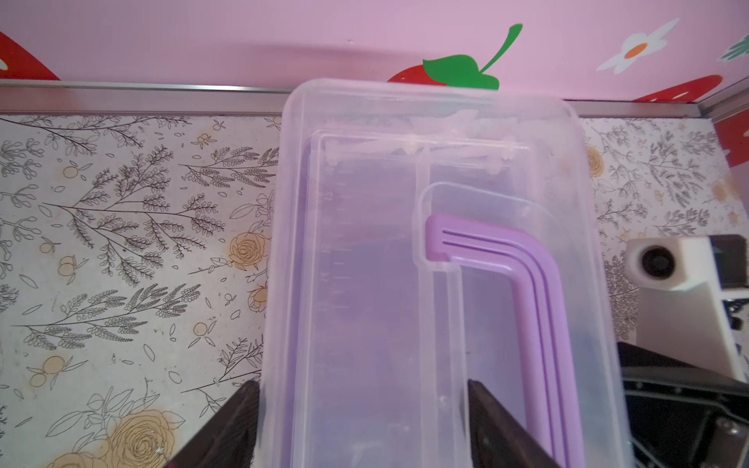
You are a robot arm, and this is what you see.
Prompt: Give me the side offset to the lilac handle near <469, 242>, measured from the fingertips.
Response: About 0.037 m to the right, I think.

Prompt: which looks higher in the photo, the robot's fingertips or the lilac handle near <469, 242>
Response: The lilac handle near <469, 242> is higher in the photo.

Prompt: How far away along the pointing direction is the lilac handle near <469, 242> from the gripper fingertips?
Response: Around 0.018 m to go.

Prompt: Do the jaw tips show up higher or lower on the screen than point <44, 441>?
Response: In the picture, the jaw tips appear higher than point <44, 441>.

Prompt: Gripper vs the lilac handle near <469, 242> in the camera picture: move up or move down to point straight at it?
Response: Go up.

